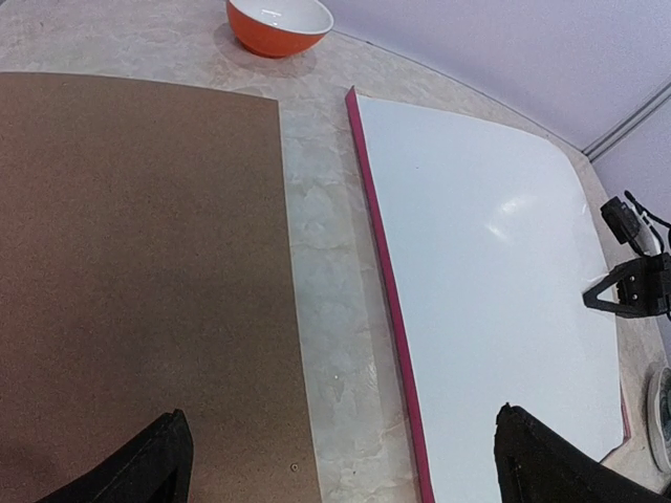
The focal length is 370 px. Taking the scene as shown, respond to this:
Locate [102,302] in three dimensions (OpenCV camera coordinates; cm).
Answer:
(-13.2, 2.8, 17.9)

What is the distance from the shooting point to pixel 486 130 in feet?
1.381

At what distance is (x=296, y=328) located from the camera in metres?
0.224

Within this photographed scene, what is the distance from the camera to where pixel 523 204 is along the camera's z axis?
0.385 m

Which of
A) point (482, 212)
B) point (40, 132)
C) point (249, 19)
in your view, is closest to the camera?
point (40, 132)

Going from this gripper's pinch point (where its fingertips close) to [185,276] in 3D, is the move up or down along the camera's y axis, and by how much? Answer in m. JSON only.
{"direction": "up", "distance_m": 0.036}

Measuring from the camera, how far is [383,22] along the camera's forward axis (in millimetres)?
476

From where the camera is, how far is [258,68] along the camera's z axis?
337 millimetres

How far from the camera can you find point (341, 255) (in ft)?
0.890

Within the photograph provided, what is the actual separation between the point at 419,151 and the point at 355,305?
0.181 m

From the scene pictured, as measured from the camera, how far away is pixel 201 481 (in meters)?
0.159

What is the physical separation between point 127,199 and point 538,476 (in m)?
0.250

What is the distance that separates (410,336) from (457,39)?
49.4 centimetres

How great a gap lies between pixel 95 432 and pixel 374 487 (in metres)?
0.165

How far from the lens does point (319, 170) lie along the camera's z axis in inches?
11.93

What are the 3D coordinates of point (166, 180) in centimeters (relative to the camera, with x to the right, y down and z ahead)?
(-11.7, -4.9, 23.3)

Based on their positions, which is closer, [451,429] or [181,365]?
[181,365]

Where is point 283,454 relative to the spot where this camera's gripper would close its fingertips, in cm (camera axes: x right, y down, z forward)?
(-3.1, 6.2, 9.0)

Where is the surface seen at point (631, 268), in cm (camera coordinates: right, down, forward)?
(33.3, 1.9, 32.6)

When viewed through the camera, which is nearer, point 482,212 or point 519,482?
point 519,482

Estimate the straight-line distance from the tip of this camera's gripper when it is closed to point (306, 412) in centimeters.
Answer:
11.7

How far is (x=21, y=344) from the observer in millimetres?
145

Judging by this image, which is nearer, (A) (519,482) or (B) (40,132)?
(A) (519,482)

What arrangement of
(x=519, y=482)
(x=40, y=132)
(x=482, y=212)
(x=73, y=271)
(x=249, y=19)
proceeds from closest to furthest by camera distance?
1. (x=519, y=482)
2. (x=73, y=271)
3. (x=40, y=132)
4. (x=249, y=19)
5. (x=482, y=212)

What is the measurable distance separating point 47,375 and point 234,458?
4.36 inches

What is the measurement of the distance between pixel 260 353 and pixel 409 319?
11.1cm

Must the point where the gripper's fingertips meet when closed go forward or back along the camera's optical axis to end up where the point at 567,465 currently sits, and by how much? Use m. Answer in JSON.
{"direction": "back", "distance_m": 0.036}
